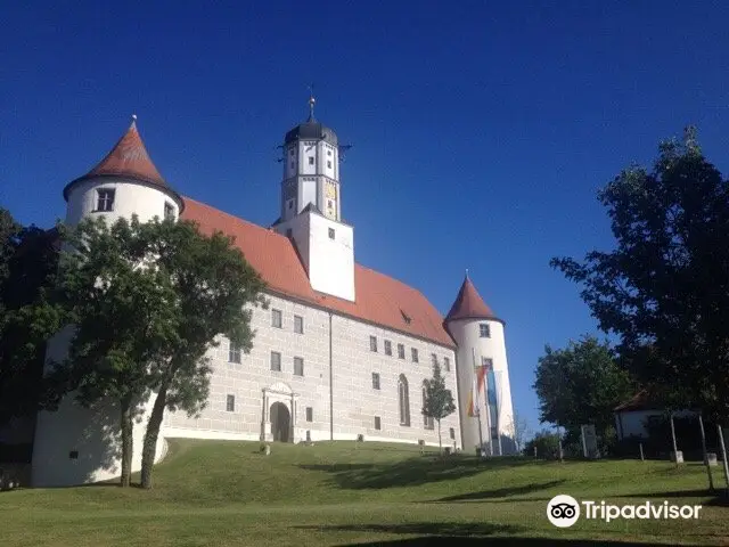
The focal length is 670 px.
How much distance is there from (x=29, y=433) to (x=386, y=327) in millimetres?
28316

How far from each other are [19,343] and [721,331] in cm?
2906

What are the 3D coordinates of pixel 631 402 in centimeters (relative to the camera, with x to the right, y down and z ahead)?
(1867, 903, 4691)

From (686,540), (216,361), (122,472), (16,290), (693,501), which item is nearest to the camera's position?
(686,540)

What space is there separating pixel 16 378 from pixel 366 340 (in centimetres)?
2731

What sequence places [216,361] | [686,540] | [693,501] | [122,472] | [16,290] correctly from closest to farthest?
[686,540]
[693,501]
[122,472]
[16,290]
[216,361]

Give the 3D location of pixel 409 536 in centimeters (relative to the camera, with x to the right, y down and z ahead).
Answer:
(93, 543, 1388)

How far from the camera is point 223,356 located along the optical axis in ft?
138

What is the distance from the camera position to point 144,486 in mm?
28891

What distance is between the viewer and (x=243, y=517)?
18.4 m

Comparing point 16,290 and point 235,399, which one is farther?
point 235,399

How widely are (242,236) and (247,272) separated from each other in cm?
1919

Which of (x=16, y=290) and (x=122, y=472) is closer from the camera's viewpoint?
(x=122, y=472)

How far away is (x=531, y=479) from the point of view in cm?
2628

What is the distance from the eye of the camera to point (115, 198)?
37.1 meters

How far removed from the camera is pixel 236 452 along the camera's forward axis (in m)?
35.2

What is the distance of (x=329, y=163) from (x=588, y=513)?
159ft

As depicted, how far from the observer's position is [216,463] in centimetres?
3266

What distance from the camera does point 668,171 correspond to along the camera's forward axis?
21.0m

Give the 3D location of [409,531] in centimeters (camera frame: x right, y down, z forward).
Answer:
(98, 564, 1466)

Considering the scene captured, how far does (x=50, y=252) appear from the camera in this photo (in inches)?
1447

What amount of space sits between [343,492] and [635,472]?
454 inches

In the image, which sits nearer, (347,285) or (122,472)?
(122,472)
